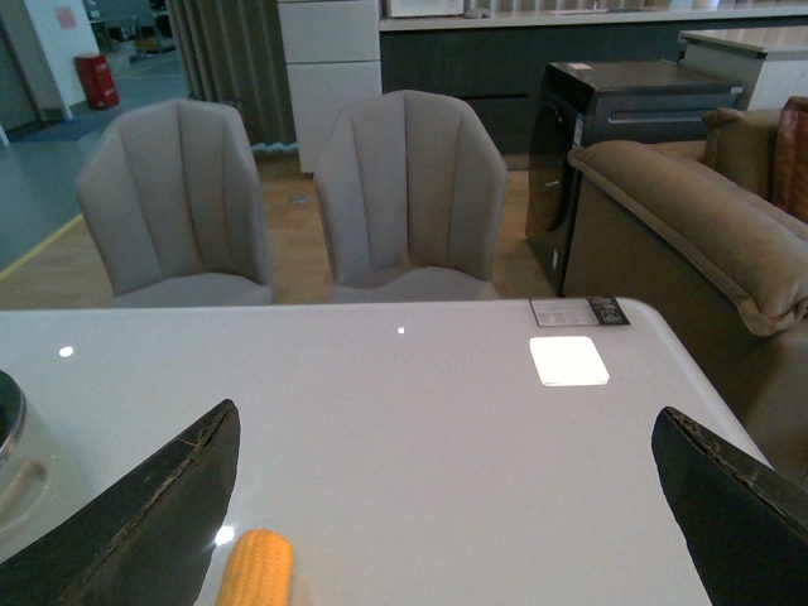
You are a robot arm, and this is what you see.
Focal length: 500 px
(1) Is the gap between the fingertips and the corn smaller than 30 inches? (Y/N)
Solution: Y
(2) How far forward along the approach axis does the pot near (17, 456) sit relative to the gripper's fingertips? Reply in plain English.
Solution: The pot lies ahead of the gripper tips, along the gripper axis, by 7.6 inches.
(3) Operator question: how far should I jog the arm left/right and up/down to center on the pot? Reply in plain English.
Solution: Depth aside, aligning with the pot needs a move of 11.9 inches left and 8.5 inches down.
